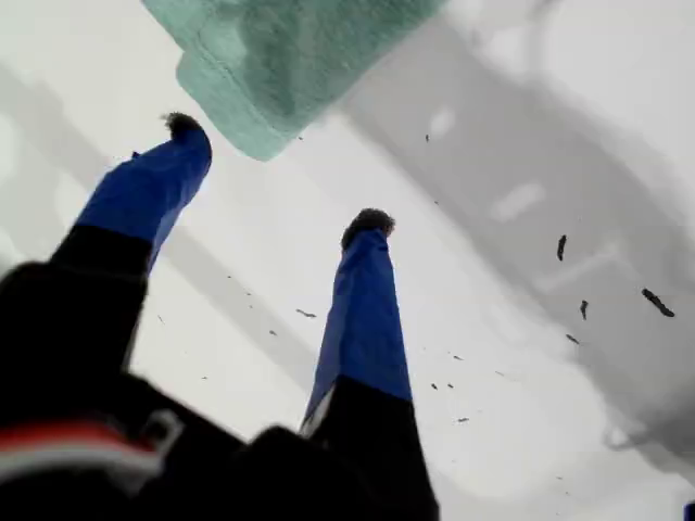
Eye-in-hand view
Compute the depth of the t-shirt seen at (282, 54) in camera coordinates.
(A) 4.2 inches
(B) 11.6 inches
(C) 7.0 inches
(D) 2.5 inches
C
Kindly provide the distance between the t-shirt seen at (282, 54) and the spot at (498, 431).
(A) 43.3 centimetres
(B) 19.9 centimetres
B
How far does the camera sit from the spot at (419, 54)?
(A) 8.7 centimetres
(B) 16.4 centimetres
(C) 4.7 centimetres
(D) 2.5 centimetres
B
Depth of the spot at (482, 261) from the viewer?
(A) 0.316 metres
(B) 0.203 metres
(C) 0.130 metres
B
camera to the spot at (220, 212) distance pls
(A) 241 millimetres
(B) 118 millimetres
A
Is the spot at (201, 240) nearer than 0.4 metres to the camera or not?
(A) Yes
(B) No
A
